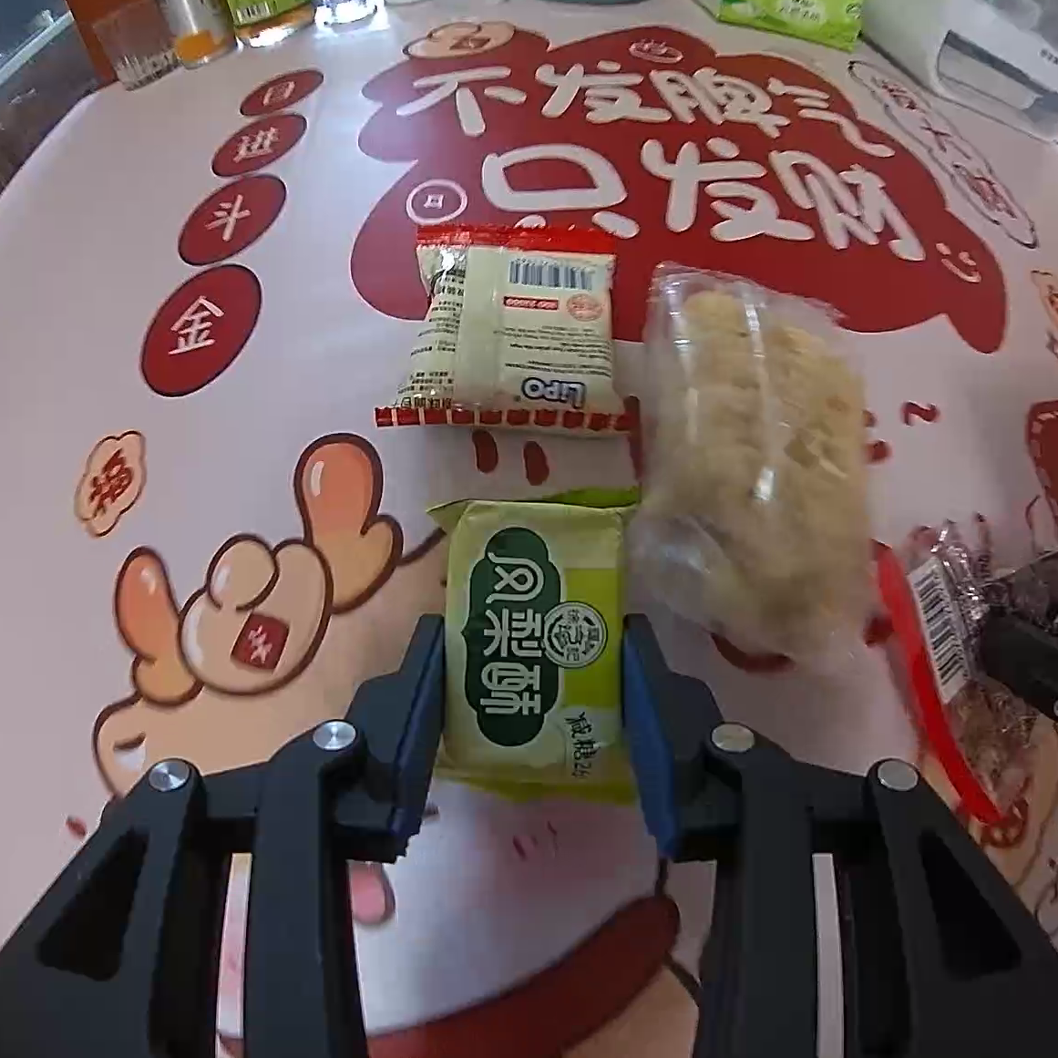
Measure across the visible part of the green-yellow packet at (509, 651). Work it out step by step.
Physical size ~ 3.2 cm
Endpoints: (446, 653), (619, 648)
Apparent size = sqrt((619 - 446)**2 + (653 - 648)**2) = 173 px
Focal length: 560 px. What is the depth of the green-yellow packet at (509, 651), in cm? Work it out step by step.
Depth = focal length * physical size / apparent size = 560 * 3.2 / 173 = 10.4 cm
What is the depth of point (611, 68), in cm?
25.3
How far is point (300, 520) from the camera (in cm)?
15.2
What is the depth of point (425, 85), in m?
0.247
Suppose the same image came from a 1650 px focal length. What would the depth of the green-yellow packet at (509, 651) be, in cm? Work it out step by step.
Depth = focal length * physical size / apparent size = 1650 * 3.2 / 173 = 30.5 cm
